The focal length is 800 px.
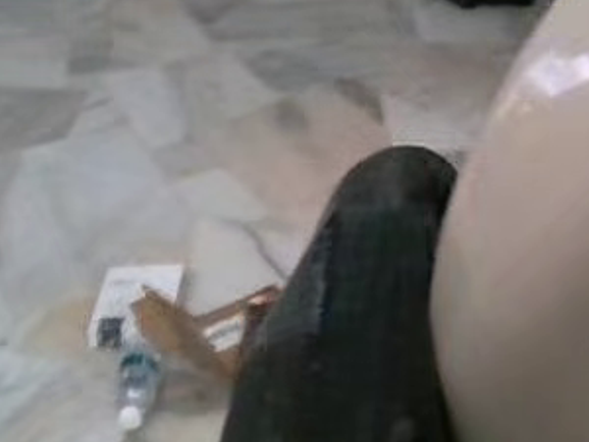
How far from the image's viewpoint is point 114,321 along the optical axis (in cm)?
116.9

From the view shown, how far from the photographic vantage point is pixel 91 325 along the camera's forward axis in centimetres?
121.3

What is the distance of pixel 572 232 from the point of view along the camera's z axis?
6.6cm

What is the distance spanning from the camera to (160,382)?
110.0 centimetres

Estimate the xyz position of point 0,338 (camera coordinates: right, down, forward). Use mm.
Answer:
(-402, 163, 1200)

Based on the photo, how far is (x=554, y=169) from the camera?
0.07 metres

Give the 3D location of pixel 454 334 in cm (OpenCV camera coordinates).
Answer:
(1.3, 0.9, 6.2)

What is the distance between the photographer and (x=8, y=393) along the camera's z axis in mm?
1118

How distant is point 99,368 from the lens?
3.759 feet

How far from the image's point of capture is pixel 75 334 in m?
1.20

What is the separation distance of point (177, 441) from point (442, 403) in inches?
40.35

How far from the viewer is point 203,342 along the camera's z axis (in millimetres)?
1139

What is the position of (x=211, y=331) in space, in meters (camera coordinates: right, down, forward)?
(-0.113, 0.156, 1.178)
